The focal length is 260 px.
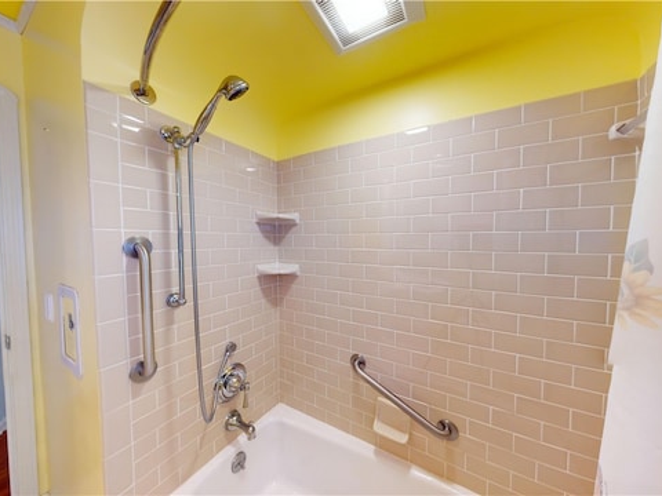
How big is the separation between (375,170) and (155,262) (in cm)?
96

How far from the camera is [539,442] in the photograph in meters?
0.91

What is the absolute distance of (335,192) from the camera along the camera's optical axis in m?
1.30

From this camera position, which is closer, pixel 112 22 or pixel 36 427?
pixel 112 22

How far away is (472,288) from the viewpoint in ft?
3.28

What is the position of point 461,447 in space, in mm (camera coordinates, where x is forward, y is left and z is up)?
(1052, -542, -821)

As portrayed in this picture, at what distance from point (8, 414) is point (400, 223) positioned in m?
1.88

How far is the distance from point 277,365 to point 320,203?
3.21 ft

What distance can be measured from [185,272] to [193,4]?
926mm

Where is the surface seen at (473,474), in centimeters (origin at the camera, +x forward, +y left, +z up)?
(103, -58, -92)

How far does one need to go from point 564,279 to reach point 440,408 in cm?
70

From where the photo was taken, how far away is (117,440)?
2.81 feet

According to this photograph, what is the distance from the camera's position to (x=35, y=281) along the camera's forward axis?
115cm

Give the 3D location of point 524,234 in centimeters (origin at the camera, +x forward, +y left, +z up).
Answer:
(90, -69, 5)

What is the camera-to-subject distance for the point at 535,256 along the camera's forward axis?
89 centimetres

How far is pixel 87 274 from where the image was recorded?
31.9 inches

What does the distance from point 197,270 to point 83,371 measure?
0.46m

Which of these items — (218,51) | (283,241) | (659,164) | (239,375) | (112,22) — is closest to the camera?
(659,164)

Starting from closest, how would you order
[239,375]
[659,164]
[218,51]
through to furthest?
[659,164] < [218,51] < [239,375]

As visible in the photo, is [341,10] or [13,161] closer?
[341,10]

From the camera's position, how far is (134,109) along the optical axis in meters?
0.87

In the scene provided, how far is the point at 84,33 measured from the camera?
0.76m

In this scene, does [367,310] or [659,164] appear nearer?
[659,164]
